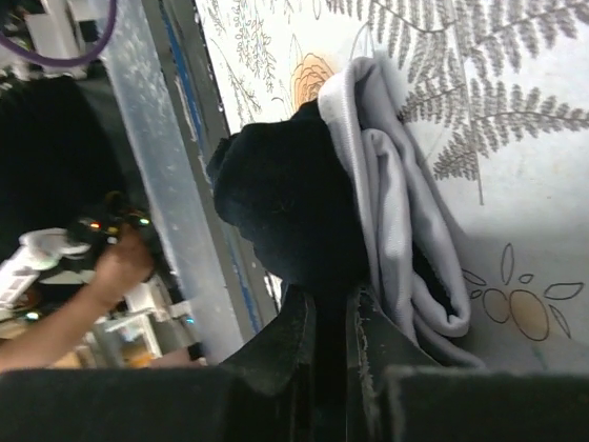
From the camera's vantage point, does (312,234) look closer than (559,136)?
No

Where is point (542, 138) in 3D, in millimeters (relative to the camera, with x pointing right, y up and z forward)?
(48, 16, 84)

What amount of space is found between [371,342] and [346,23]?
0.092 m

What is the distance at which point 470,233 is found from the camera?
0.363 ft

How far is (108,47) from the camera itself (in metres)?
0.639

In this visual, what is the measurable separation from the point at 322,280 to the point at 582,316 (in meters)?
0.063

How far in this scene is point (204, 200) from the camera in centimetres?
37.8

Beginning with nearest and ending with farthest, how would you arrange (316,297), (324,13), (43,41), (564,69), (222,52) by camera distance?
(564,69) < (316,297) < (324,13) < (222,52) < (43,41)

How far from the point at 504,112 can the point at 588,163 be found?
21mm

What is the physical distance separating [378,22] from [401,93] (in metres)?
0.019

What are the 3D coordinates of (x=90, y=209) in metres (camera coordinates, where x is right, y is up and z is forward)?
(-0.430, 0.023, 1.009)

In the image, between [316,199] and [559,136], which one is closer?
[559,136]

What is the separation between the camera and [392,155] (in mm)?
120

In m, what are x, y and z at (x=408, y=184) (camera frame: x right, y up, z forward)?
(0.031, 0.010, 0.121)

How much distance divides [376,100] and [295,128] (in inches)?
0.94

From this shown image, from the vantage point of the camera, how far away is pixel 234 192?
131 mm

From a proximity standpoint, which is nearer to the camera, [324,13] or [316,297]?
[316,297]

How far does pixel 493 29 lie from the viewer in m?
0.087

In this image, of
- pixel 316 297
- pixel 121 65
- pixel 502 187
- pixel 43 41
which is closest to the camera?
pixel 502 187

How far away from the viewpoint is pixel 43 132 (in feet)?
2.977

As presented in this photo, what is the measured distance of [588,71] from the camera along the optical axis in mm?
72

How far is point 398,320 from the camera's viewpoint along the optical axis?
11.8cm
